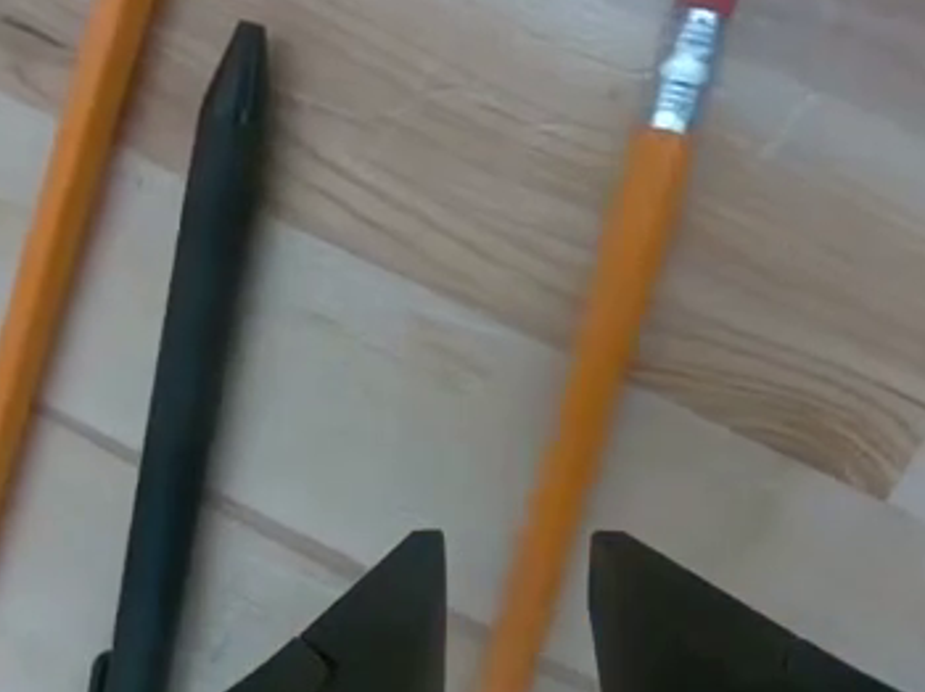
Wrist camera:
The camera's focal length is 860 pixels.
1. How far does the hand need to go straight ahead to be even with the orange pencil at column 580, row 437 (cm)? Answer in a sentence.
Moving straight along its axis, the tool tip reaches the level of the orange pencil at column 580, row 437 after 1.5 centimetres.
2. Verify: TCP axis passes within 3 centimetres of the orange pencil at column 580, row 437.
Yes
